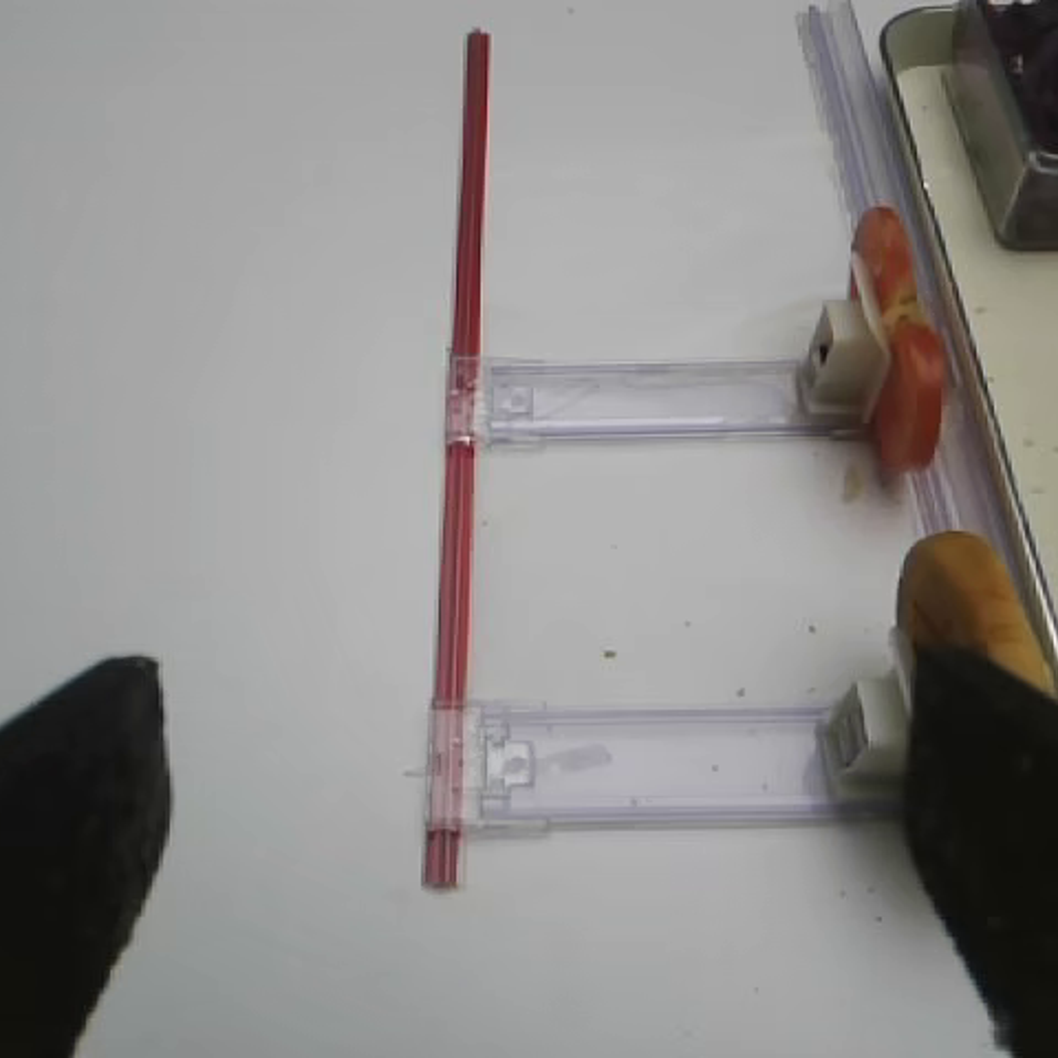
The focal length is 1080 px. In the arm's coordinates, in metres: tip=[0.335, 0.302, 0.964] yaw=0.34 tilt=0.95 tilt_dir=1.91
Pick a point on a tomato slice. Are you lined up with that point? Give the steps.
Tomato slice: at (913, 391)
Going straight down, the gripper lands at: (526, 995)
Error right in the image ~ 0.120 m
Error up in the image ~ 0.161 m
Image right, in the arm's axes = (cos(yaw), sin(yaw)) = (cos(0.34), sin(0.34)) = (0.943, 0.333)
Image up, in the arm's axes = (-sin(yaw), cos(yaw)) = (-0.333, 0.943)
Move = error right * image right + error up * image up = 0.120 * (0.943, 0.333) + 0.161 * (-0.333, 0.943) = (0.060, 0.192) m
Target = tip + move = (0.335, 0.302) + (0.060, 0.192) = (0.395, 0.494) m
Length of the move = sqrt(0.060**2 + 0.192**2) = 0.201 m
Lined up (within 0.02 m)? 0.201 >= 0.02, so no
